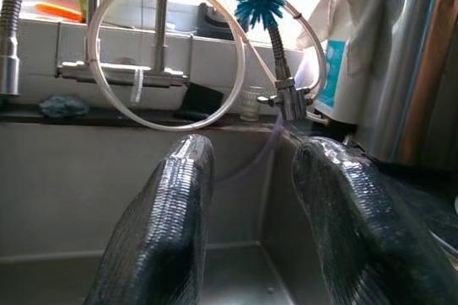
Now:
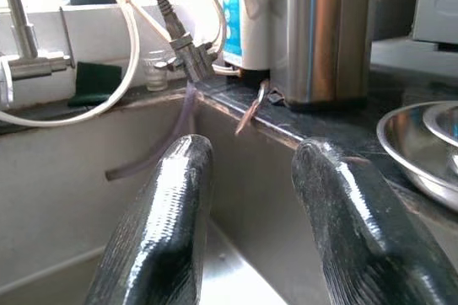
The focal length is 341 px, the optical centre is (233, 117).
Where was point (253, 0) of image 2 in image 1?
[355, 60]
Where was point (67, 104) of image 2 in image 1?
[172, 114]
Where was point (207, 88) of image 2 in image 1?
[294, 129]
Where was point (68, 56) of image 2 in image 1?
[186, 75]
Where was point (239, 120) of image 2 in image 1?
hidden
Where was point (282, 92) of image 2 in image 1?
[364, 148]
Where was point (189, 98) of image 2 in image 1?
[275, 134]
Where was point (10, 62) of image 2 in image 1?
[144, 71]
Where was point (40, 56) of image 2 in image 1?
[165, 71]
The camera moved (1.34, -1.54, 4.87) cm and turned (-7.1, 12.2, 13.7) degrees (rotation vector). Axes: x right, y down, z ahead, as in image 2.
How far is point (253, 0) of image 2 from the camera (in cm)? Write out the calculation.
Same point in image 1: (355, 60)
Lens distortion: small
With the camera's turn undone = (355, 60) rotated by (7.1, -12.2, -13.7) degrees = (260, 1)
Shift in x = 260 − 253 = 7 px, too small to triangulate
Depth by eye ≈ 45.2 cm
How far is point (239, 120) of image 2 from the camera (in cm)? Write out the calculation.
Same point in image 1: hidden, so can't triangulate
Depth by eye ≈ 42.5 cm
